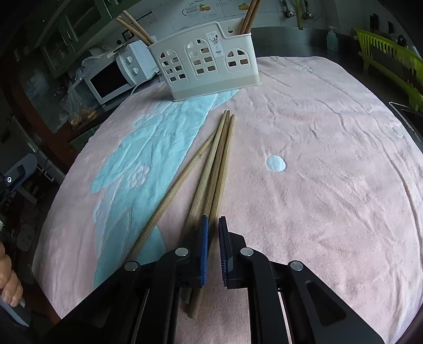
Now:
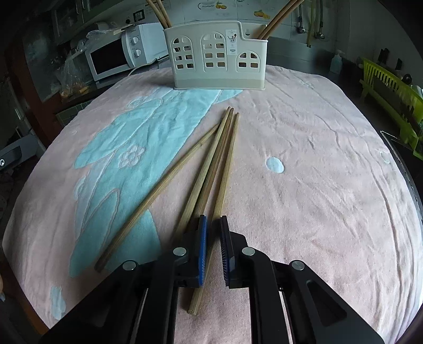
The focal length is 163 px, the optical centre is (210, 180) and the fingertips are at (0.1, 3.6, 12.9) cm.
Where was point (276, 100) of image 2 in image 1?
[273, 93]
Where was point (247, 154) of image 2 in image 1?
[245, 157]
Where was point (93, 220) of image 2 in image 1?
[111, 239]
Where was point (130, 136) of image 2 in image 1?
[136, 156]
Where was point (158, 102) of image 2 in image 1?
[159, 118]
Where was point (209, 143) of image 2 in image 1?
[208, 152]
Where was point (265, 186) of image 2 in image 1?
[265, 188]
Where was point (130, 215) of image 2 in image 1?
[141, 231]
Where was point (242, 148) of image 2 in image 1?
[241, 151]
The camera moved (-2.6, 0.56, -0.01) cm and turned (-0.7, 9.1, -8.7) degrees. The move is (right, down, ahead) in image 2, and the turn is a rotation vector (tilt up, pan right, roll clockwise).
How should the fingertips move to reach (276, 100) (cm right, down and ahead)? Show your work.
Same point in image 1: (273, 93)
Lens distortion: too large to triangulate
Depth ≈ 24.9 cm
Right of the camera ≈ 11.6 cm
Down from the camera ≈ -14.1 cm
From the fingertips = (right, down, depth) − fingertips = (11.6, -14.1, 24.9) − (0.1, 3.6, 12.9) = (11.5, -17.7, 12.0) cm
Would the fingertips close on that exact spot? no
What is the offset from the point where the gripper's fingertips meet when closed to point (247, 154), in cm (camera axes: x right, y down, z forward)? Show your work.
Same point in image 1: (245, 157)
Lens distortion: small
Without the rotation = (245, 157) rotated by (0.7, -9.1, 8.7) degrees = (222, 159)
Disparity in x = 222 − 247 = -25 px
Pixels from centre = 222 − 210 = 12 px
Depth = (focal length × move right − pixels from centre × move ahead) ÷ disparity = (163 × (-2.6) − 12 × (-0.01)) ÷ (-25) = (-423.8 − (-0.12)) ÷ (-25) = -423.68 ÷ (-25) = 16.9 cm
Right of the camera = (x − centre x) × depth ÷ focal length = (247 − 210) × 16.9 ÷ 163 = 3.8 cm
Down from the camera = (y − centre y) × depth ÷ focal length = (154 − 180) × 16.9 ÷ 163 = -2.7 cm
From the fingertips = (right, down, depth) − fingertips = (3.8, -2.7, 16.9) − (0.1, 3.6, 12.9) = (3.7, -6.3, 4.0) cm
Would the fingertips close on that exact spot? no
